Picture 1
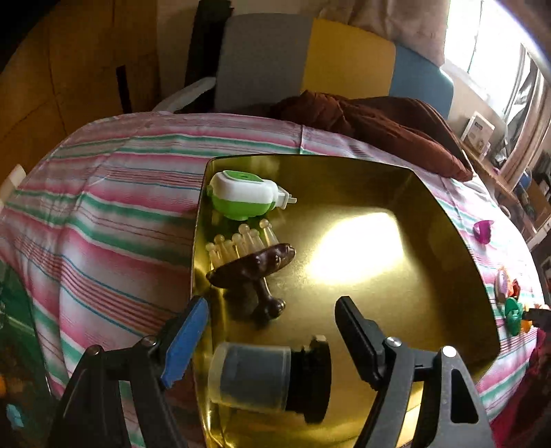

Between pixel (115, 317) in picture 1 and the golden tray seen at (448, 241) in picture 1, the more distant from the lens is the golden tray seen at (448, 241) in picture 1.
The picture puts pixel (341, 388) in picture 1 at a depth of 136 millimetres.
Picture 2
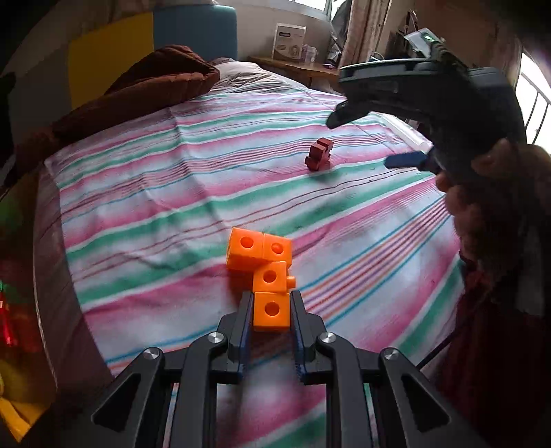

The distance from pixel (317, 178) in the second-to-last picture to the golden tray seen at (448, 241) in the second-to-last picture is 185 millimetres.
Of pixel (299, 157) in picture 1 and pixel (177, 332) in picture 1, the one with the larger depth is pixel (299, 157) in picture 1.
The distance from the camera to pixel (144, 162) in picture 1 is 278 millimetres.
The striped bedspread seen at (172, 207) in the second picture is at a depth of 174 millimetres.
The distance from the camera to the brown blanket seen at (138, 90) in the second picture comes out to 252 millimetres.
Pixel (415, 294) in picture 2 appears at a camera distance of 149 millimetres.
